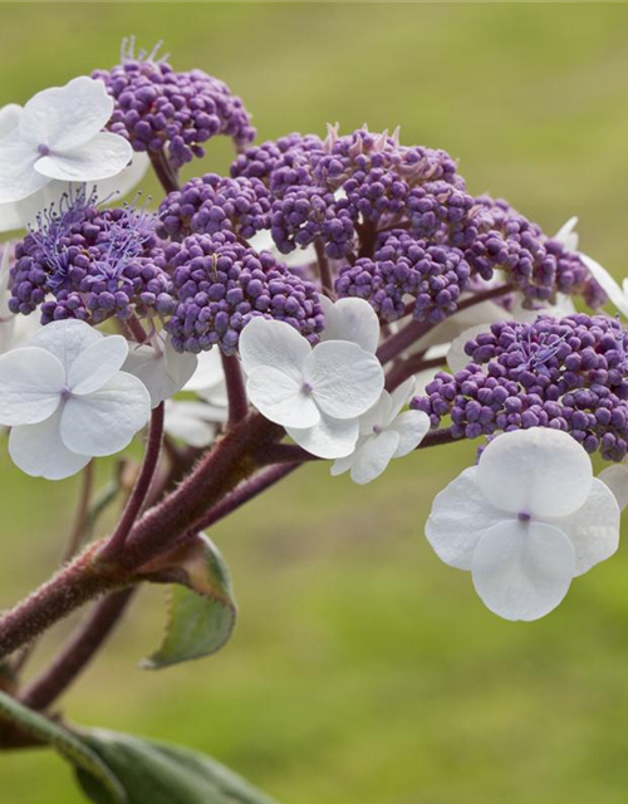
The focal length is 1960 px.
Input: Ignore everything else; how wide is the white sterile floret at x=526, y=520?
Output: 2.6 cm
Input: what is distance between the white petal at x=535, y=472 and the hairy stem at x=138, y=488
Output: 7.7 cm
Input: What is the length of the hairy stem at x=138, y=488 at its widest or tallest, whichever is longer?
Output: 2.9 cm
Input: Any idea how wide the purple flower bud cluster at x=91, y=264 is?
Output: 2.5 cm
